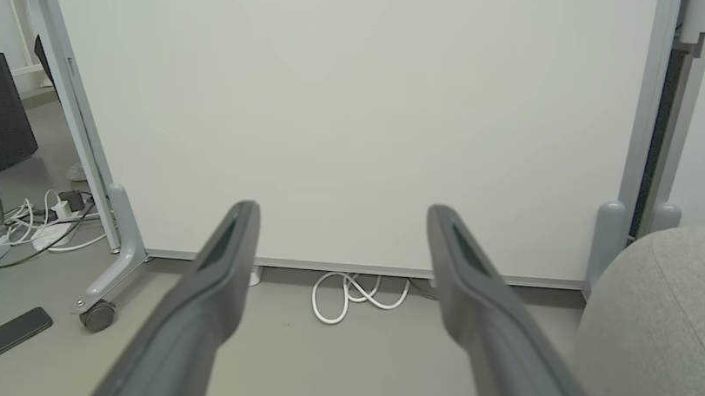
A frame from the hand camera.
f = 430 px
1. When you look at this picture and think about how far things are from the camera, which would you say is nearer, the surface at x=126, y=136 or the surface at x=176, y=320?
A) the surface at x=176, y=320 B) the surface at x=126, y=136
A) the surface at x=176, y=320
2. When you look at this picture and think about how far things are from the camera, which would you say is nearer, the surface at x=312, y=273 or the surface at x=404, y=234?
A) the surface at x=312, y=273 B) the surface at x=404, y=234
B) the surface at x=404, y=234
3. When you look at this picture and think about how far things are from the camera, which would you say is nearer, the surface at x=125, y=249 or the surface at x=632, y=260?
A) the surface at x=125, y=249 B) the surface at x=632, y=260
B) the surface at x=632, y=260
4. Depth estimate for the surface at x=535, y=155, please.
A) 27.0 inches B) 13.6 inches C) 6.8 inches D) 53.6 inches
A) 27.0 inches
